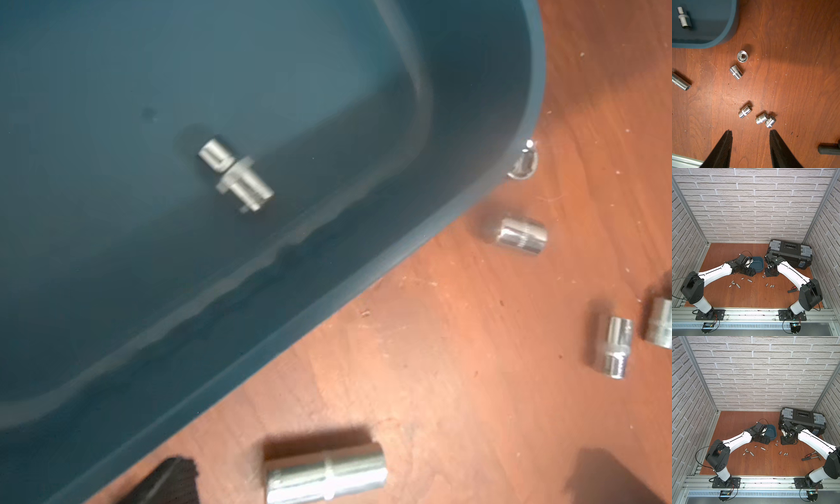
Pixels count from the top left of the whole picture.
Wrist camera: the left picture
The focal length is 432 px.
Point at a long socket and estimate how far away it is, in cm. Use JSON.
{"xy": [324, 476], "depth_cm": 17.0}
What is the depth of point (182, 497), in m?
0.087
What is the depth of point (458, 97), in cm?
18.2
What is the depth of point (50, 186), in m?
0.152
